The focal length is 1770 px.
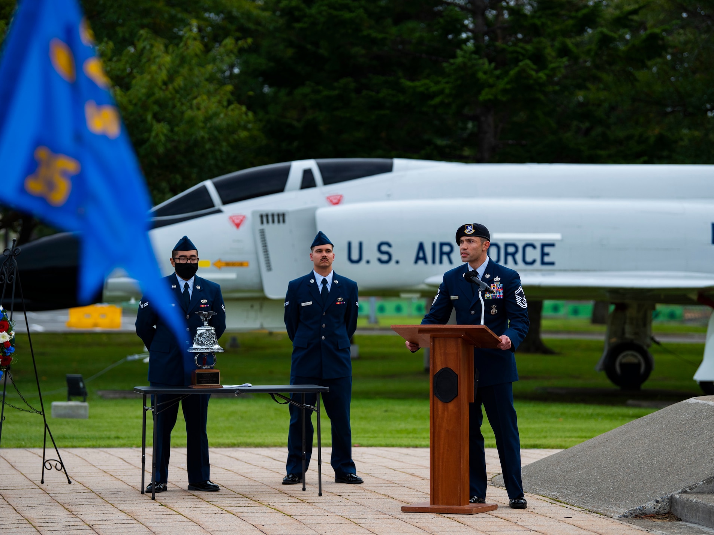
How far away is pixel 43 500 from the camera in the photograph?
1216cm

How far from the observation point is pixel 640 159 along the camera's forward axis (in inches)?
1637

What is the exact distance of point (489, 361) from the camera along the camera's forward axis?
11808 mm

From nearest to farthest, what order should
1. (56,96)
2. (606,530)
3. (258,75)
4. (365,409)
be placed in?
1. (56,96)
2. (606,530)
3. (365,409)
4. (258,75)

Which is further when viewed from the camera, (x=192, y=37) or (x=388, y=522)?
(x=192, y=37)

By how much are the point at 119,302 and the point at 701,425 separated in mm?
16344

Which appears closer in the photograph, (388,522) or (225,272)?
(388,522)

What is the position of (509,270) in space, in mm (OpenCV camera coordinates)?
(1024, 23, 11863)

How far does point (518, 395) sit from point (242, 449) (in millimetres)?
12913

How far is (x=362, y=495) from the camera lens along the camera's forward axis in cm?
1274

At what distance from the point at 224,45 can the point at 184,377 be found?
28.1 m

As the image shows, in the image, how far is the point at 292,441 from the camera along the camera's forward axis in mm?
13803

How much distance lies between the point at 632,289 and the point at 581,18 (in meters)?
15.7

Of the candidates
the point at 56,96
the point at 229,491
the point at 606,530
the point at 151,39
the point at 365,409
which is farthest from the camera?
the point at 151,39

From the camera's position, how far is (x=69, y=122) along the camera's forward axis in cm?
360

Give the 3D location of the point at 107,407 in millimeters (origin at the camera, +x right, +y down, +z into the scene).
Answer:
(-3650, 2050, 25893)

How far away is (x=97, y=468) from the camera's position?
15.2 m

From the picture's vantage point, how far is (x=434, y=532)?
10142 mm

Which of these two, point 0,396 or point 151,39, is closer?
point 0,396

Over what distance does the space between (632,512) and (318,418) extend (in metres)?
2.75

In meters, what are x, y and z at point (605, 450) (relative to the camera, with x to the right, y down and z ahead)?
(1.87, 1.38, 13.37)

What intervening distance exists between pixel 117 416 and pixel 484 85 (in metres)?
16.6

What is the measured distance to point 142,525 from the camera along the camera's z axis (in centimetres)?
1039
